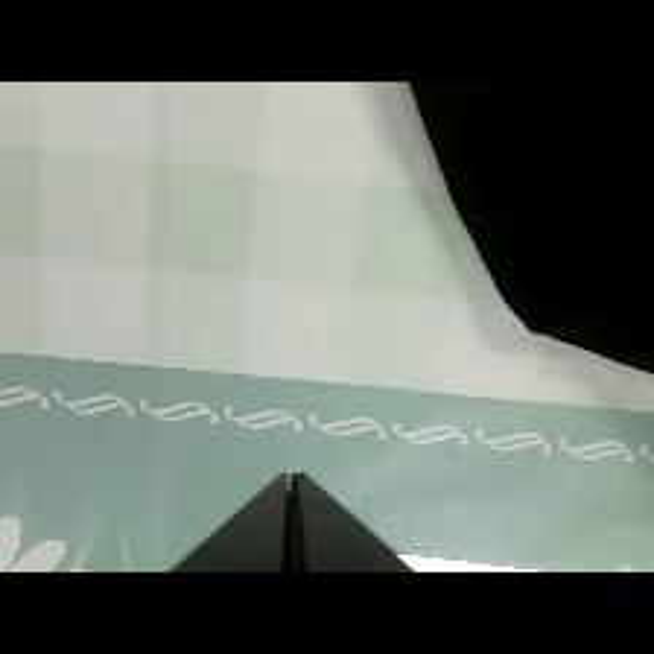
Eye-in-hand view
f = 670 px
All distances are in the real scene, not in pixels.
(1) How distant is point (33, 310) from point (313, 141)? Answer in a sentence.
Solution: They're about 13.8cm apart.
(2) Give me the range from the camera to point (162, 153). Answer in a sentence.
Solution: The depth is 26.6cm.
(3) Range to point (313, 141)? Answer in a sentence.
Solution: It's about 26.5cm away.
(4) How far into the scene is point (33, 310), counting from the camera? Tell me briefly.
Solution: Depth: 28.7cm.
